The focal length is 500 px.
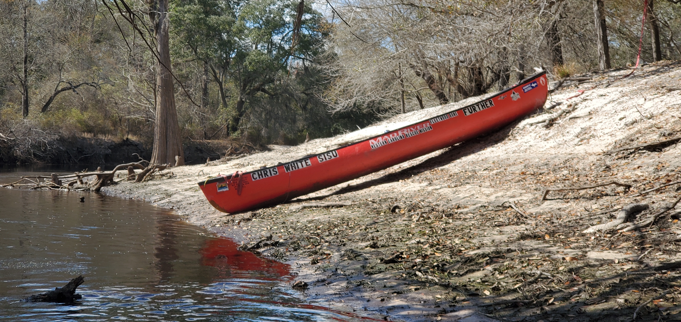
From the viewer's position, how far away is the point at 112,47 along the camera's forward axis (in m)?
31.2

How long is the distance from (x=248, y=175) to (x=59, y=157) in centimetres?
2077

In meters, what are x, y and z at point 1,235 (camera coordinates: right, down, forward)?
(-5.31, 1.16, 7.82)

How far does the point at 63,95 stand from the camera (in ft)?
97.1

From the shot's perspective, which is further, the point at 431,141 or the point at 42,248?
the point at 431,141

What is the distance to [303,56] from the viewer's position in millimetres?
35312

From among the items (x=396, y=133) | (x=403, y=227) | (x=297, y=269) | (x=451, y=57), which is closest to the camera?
(x=297, y=269)

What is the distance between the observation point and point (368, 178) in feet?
38.6

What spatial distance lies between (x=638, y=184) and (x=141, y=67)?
25.0m

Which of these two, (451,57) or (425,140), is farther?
(451,57)

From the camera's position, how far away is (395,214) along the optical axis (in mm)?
7793

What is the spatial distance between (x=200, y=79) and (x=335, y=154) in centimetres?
2494

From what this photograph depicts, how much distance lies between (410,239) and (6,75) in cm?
2912

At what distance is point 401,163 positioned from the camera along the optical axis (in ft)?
38.1

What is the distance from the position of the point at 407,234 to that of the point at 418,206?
5.47 ft

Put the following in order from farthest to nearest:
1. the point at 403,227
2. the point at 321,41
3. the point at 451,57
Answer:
the point at 321,41 > the point at 451,57 > the point at 403,227

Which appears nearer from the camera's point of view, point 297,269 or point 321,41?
point 297,269

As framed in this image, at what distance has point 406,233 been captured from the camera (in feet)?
21.4

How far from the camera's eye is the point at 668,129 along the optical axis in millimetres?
8422

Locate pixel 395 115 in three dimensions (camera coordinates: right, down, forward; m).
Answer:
(2.64, -2.20, 24.08)

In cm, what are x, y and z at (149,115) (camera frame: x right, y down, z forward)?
(-1065, -255, 2780)

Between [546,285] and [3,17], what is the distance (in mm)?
32438

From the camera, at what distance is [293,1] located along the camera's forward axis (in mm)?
33750
